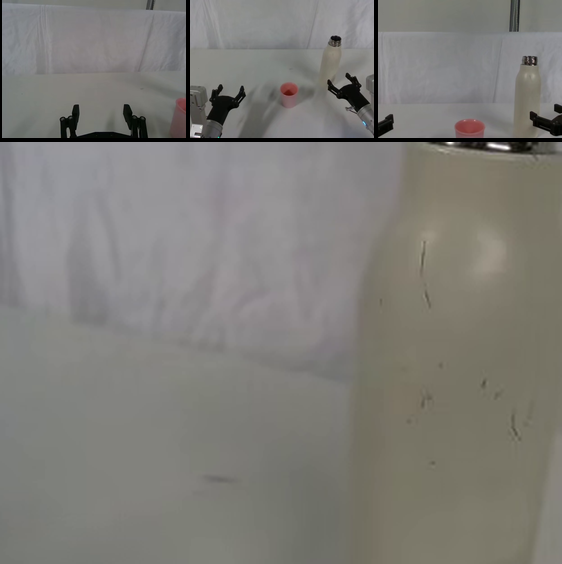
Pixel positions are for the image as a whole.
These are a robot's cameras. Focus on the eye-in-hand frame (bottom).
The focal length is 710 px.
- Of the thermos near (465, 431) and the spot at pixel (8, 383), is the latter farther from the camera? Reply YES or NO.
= YES.
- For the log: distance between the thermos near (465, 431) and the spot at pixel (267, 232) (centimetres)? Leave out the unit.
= 44.5
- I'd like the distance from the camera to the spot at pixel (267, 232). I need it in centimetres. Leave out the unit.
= 61.3
